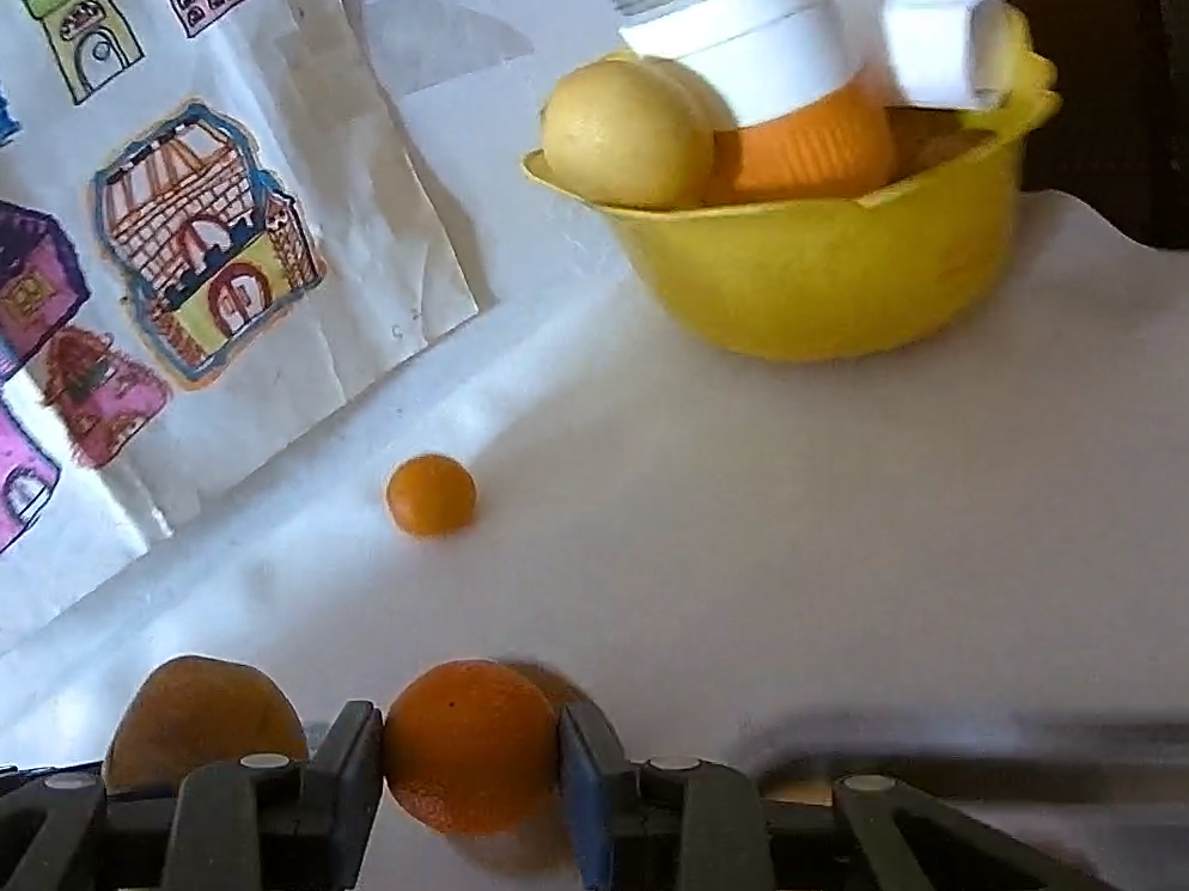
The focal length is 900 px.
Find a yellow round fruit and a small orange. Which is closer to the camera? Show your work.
Yellow round fruit: pixel (622, 133), depth: about 26.9 cm
Small orange: pixel (469, 737), depth: about 13.6 cm
Comparison: 13.6 < 26.9
Closer: small orange
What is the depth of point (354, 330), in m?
0.392
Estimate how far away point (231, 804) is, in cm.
8.5
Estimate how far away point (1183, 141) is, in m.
0.415
